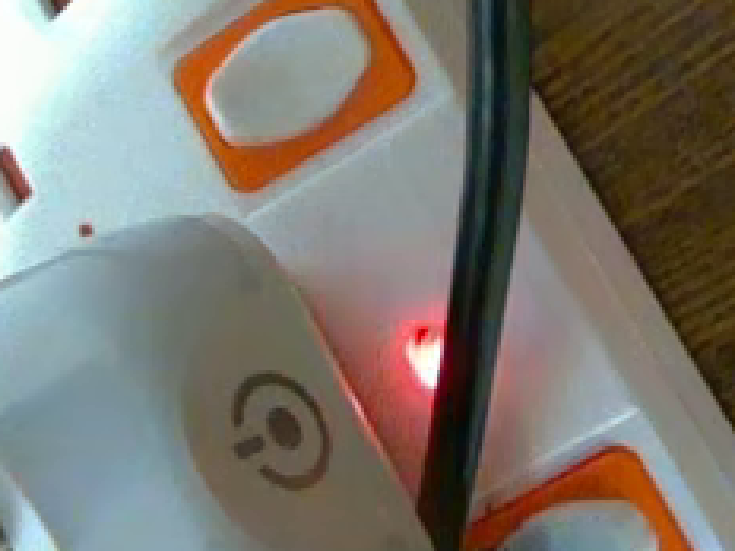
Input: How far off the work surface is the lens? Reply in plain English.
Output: The camera is 10.9 cm above the work surface.
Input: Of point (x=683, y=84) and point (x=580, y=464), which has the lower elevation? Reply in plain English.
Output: Of point (x=683, y=84) and point (x=580, y=464), point (x=683, y=84) is lower.
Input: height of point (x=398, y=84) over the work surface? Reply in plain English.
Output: Relative to the work surface, the height of point (x=398, y=84) is 2.3 cm.
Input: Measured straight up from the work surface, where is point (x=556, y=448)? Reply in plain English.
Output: Relative to the work surface, the height of point (x=556, y=448) is 2.4 cm.
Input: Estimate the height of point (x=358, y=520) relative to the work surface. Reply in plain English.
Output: Measured up from the work surface, point (x=358, y=520) is at 4.2 cm.
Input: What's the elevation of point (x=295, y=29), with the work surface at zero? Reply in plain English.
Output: Relative to the work surface, the height of point (x=295, y=29) is 2.5 cm.
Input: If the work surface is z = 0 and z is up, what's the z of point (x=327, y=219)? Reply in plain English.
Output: Point (x=327, y=219) is 2.6 cm above the work surface.
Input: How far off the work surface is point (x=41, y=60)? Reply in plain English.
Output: Point (x=41, y=60) is 2.7 cm above the work surface.
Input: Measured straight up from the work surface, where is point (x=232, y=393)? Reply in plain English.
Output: Measured up from the work surface, point (x=232, y=393) is at 4.7 cm.
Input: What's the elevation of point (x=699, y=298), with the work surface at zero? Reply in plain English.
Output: Point (x=699, y=298) is 0.0 cm above the work surface.
